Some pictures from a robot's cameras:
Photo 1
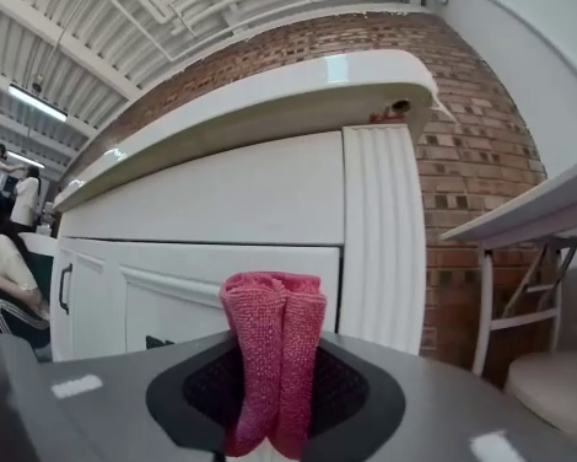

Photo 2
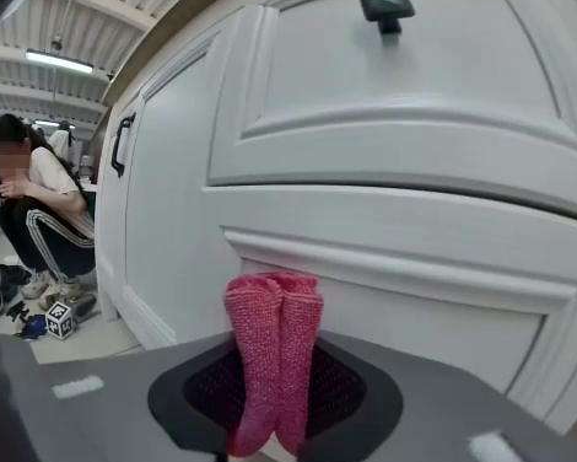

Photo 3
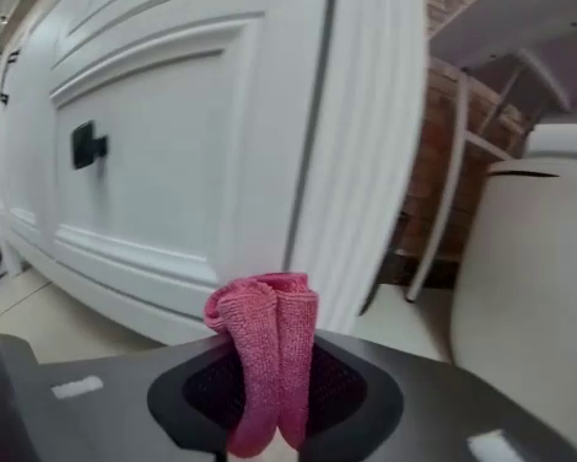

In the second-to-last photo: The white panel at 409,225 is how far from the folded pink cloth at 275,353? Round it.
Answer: 3 inches
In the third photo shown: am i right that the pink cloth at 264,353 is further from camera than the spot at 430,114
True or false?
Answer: false
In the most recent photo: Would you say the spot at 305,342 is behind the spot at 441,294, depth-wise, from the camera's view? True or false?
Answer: false
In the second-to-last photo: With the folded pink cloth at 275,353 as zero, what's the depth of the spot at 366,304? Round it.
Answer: 1 inch
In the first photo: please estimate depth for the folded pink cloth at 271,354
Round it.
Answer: 3 inches
